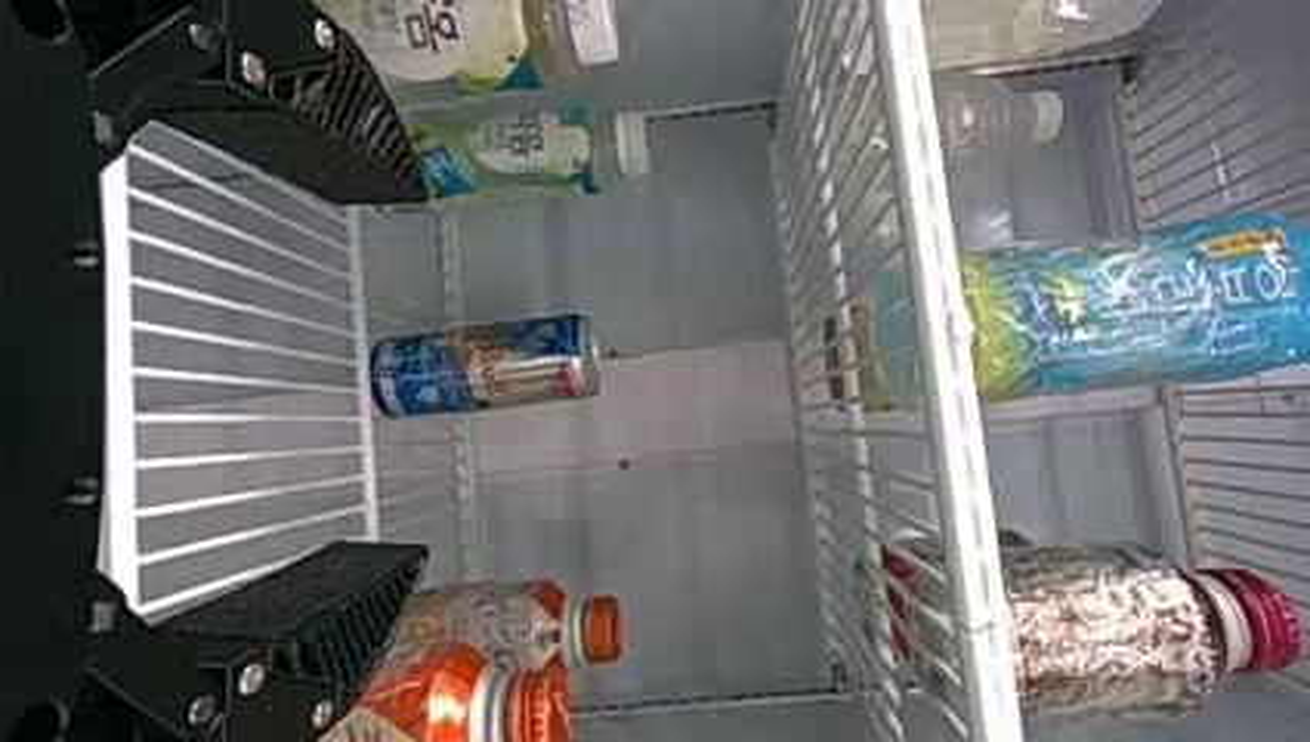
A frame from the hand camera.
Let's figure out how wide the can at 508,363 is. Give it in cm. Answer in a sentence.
The breadth of the can at 508,363 is about 4.8 centimetres.
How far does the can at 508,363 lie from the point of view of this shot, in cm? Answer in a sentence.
The camera is separated from the can at 508,363 by 39.0 centimetres.
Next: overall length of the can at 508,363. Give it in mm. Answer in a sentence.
The maximum extent of the can at 508,363 is roughly 135 millimetres.
